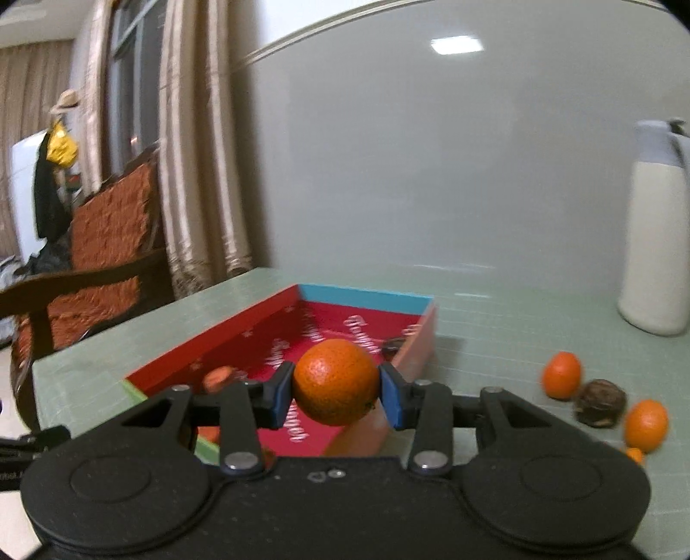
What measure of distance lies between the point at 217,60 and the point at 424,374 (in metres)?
0.798

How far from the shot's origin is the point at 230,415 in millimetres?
74

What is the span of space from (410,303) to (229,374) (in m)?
0.184

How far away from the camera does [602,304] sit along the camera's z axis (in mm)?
361

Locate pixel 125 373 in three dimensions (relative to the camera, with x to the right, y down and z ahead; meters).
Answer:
(-0.247, 0.095, 0.306)

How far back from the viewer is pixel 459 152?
0.464m

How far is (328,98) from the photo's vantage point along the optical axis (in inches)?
22.26

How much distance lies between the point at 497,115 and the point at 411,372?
1.394 feet

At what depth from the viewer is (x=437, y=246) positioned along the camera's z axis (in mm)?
538

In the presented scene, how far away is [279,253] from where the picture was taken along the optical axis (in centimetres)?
76.7

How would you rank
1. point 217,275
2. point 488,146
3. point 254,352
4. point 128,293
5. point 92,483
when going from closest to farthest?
point 92,483 → point 254,352 → point 488,146 → point 217,275 → point 128,293

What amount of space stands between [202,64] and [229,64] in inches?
4.16

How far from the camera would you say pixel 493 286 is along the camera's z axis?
48.4 cm

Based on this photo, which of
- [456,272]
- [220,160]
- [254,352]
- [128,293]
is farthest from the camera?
[128,293]

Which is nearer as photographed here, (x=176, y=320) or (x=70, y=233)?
(x=176, y=320)

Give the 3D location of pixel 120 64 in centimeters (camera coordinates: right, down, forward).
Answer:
(-141.4, -148.4, 132.8)

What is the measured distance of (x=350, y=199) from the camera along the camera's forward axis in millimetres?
611

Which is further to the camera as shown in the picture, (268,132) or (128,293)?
(128,293)

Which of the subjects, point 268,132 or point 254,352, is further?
point 268,132

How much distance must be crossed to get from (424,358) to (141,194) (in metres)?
0.918

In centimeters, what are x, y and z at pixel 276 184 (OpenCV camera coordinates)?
(-14.2, -25.0, 71.0)

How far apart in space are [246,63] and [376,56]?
1.228 ft

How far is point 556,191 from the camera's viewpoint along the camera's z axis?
1.283 ft
